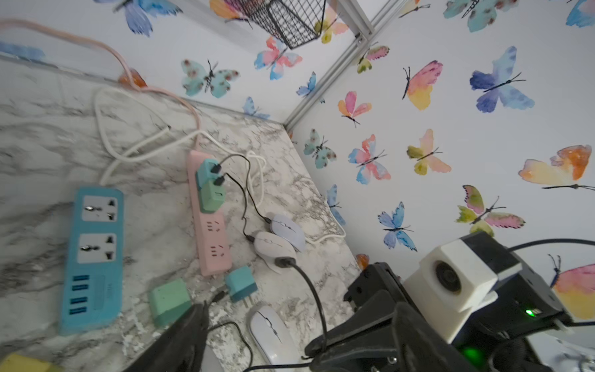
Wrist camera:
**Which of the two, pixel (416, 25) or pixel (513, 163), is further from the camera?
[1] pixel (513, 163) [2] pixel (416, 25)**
2

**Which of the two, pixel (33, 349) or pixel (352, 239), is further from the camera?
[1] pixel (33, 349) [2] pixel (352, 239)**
2

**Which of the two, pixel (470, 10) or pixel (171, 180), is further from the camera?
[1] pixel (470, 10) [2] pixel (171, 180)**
1

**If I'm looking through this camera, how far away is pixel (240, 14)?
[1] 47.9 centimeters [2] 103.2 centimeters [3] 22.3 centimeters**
1

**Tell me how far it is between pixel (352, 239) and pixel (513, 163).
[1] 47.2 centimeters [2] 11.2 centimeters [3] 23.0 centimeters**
1

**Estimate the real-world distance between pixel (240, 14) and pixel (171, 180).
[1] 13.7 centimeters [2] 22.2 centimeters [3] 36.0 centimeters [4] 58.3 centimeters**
3

